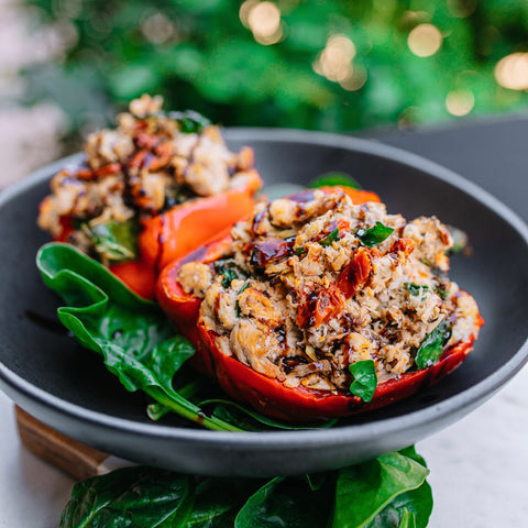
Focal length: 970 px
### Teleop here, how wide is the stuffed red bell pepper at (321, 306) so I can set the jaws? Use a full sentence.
For the stuffed red bell pepper at (321, 306), the width is 0.089 m.

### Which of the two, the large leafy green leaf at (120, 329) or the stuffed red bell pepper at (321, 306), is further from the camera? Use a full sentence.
Between the stuffed red bell pepper at (321, 306) and the large leafy green leaf at (120, 329), the one that lies farther from the camera is the large leafy green leaf.

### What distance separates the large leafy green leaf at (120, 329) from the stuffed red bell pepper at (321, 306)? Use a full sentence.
Between the large leafy green leaf at (120, 329) and the stuffed red bell pepper at (321, 306), the distance is 0.075 m.

